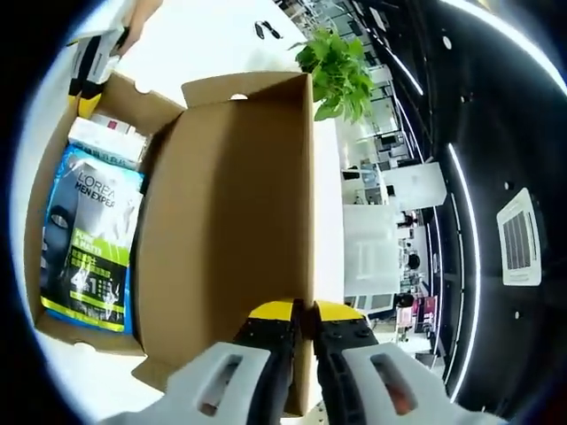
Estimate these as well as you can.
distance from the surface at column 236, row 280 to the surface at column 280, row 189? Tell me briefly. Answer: Roughly 8.1 cm.
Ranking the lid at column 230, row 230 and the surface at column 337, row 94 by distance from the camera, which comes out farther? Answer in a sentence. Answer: The farther one is the surface at column 337, row 94.
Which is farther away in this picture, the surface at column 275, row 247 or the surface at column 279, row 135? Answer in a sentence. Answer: It would be the surface at column 279, row 135.
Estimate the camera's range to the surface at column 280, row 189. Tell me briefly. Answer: Roughly 15.2 cm.
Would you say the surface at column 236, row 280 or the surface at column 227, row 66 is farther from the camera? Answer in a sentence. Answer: The more distant is the surface at column 227, row 66.
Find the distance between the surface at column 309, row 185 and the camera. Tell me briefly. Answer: Estimated at 12.5 cm.
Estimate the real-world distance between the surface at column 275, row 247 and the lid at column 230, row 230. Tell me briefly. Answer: ~3.9 cm
